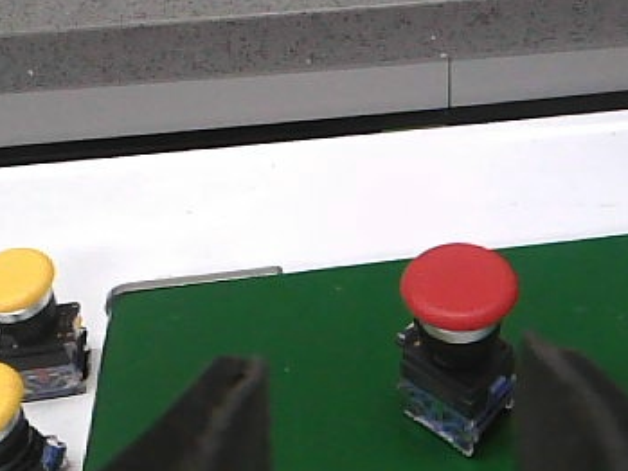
Give the depth of pixel <65, 270> relative to the camera. Say it as you would aloud.
=> fifty-two centimetres
distance camera pixel <24, 94>
Say it as you would aloud.
=> fifty-seven centimetres
State how much farther from the camera pixel <63, 462> is than pixel <373, 416>. Say it as you would aloud.
=> seven centimetres
